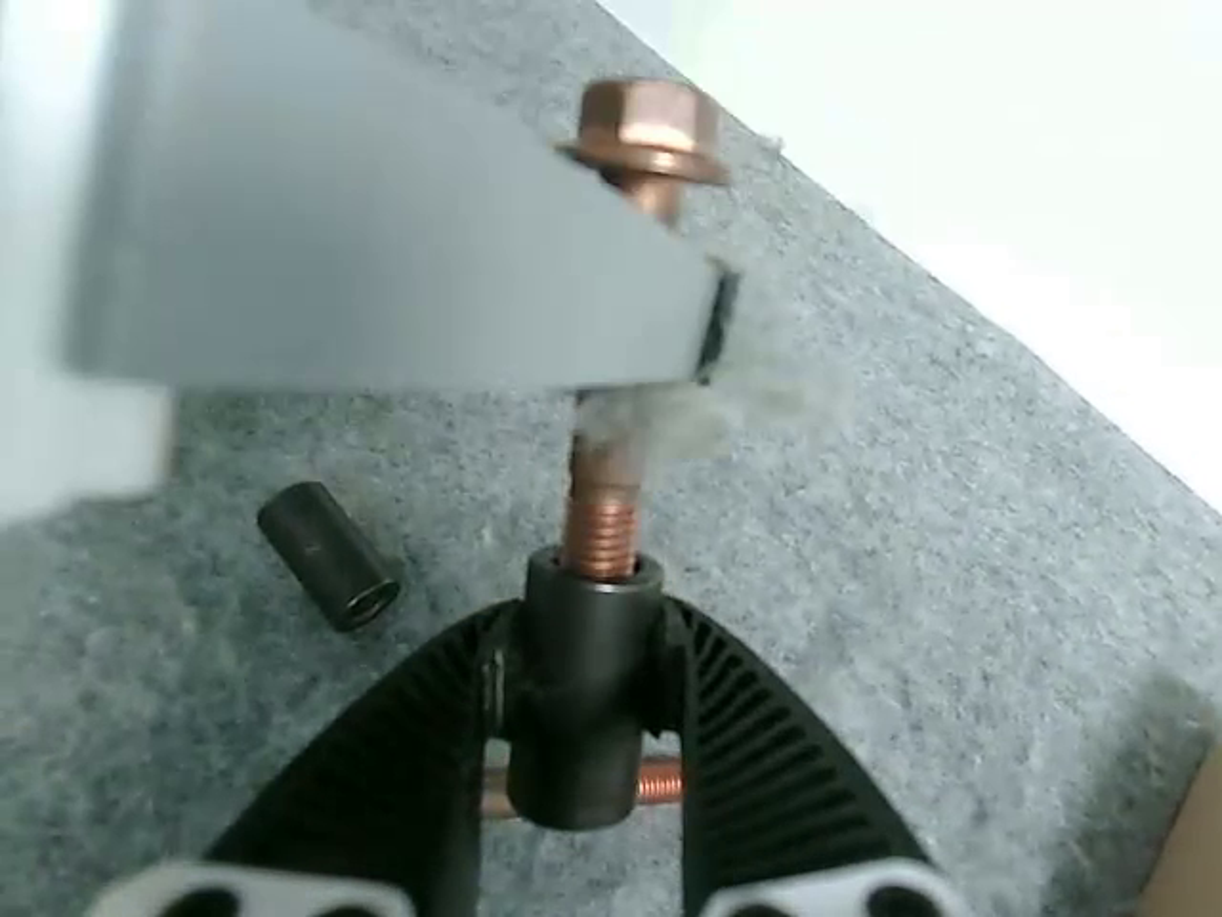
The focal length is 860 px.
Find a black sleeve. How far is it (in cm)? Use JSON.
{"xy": [579, 709], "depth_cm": 10.8}
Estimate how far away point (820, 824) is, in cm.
8.4
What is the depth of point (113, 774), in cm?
16.6
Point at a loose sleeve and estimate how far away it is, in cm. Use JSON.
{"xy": [327, 554], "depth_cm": 19.9}
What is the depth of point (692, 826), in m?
0.086
